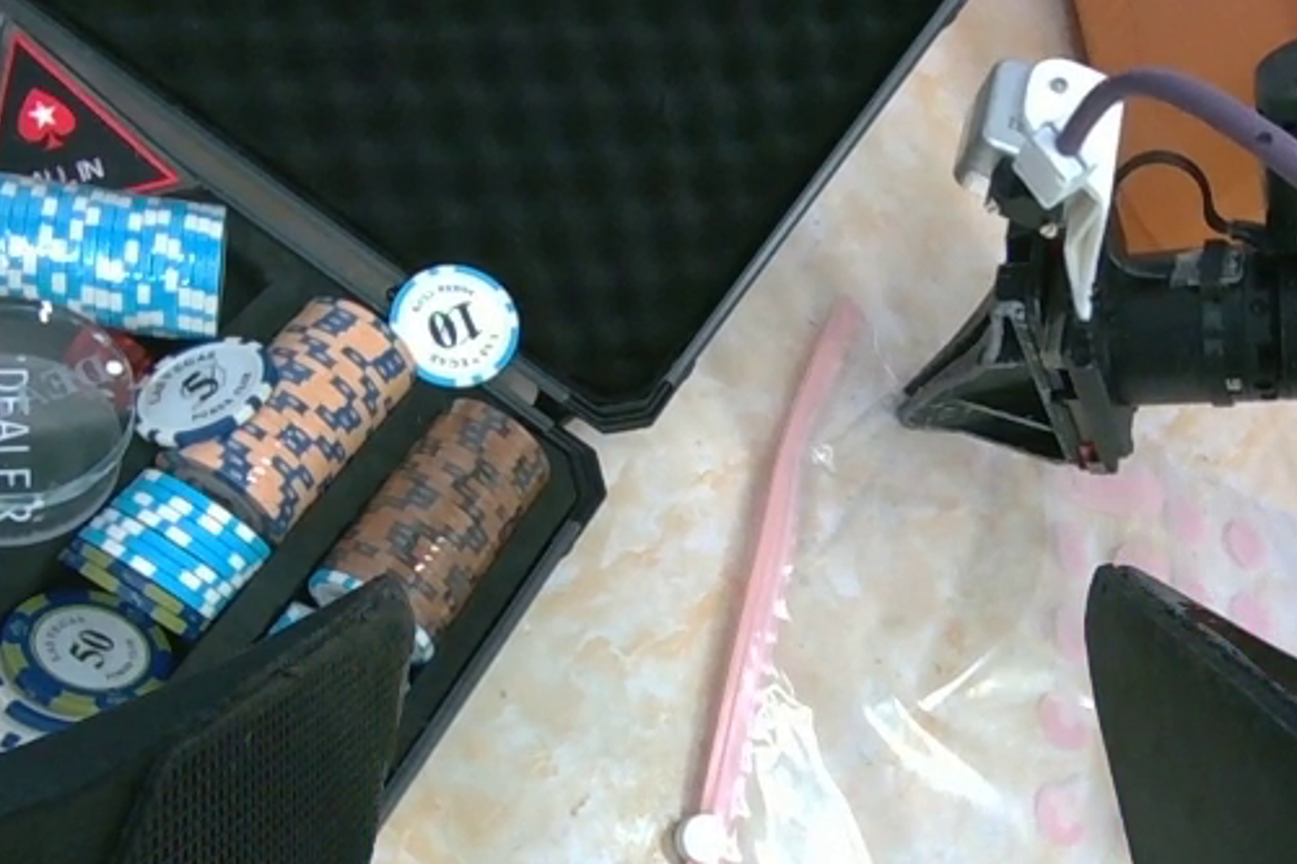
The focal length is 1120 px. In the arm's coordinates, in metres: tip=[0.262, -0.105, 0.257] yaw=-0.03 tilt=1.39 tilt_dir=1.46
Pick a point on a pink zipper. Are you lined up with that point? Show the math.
Pink zipper: at (709, 826)
Going straight down, the gripper lands at: (422, 862)
Error right in the picture ≈ 0.095 m
Error up in the picture ≈ 0.019 m
Picture right, in the arm's axes = (cos(yaw), sin(yaw)) = (cos(-0.03), sin(-0.03)) = (1.000, -0.030)
Picture up, in the arm's axes = (-sin(yaw), cos(yaw)) = (0.030, 1.000)
Move = error right × picture right + error up × picture up = 0.095 × (1.000, -0.030) + 0.019 × (0.030, 1.000) = (0.096, 0.016) m
Goal = tip + move = (0.262, -0.105) + (0.096, 0.016) = (0.358, -0.089) m
Length of the move = √(0.096² + 0.016²) = 0.097 m
Lined up (within 0.02 m)? 0.097 ≥ 0.02, so no
